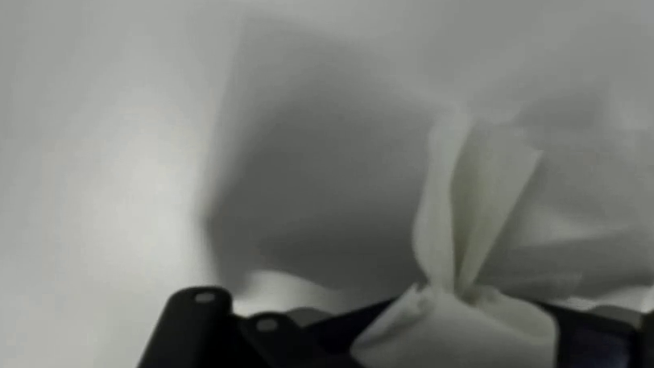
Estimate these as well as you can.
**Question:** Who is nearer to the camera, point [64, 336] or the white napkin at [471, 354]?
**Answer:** white napkin at [471, 354]

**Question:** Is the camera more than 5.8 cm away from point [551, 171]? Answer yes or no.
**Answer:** yes

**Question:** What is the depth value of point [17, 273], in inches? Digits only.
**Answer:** 6.0

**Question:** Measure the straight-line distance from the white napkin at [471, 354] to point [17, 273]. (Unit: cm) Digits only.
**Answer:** 11.7

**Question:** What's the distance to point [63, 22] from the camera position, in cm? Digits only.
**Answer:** 11.9

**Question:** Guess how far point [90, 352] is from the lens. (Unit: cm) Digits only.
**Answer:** 16.7

